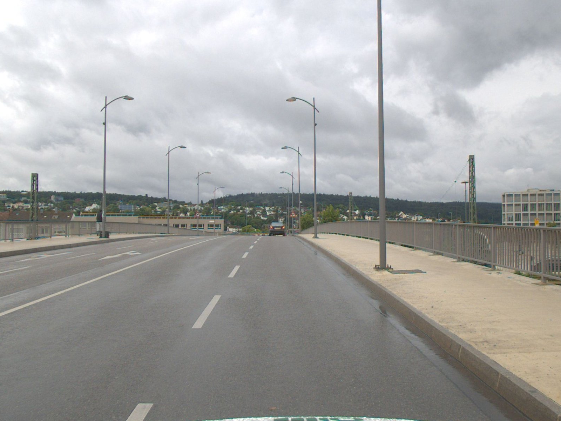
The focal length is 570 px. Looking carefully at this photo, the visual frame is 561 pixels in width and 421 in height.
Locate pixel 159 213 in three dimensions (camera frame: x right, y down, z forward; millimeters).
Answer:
(-12360, 300, 58179)

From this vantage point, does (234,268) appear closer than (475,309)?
No

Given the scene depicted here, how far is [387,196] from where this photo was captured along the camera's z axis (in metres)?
13.9

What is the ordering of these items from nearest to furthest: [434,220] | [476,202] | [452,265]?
[452,265]
[434,220]
[476,202]

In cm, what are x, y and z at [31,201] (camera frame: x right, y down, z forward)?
(-2171, -78, 4960)

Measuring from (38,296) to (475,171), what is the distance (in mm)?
45916

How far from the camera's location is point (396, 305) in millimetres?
7958

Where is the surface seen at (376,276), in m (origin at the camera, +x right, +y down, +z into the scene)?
(1.92, 1.26, 11.32)

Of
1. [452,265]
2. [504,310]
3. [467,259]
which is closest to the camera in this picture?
[504,310]

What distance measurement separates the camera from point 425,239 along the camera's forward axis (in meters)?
19.0

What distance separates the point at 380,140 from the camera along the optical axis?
1371 centimetres

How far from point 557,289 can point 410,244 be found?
42.8ft

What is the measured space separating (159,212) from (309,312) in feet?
172

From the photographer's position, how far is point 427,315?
23.5 ft

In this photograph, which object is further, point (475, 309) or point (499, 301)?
point (499, 301)

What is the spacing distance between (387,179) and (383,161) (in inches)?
17.6

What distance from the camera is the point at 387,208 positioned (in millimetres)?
13882

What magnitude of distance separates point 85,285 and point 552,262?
8.49 m

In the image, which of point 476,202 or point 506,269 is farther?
point 476,202

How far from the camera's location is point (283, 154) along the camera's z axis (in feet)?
191

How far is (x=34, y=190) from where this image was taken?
4891 centimetres

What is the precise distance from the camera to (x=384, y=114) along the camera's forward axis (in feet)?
45.2

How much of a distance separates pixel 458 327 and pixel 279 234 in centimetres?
5122
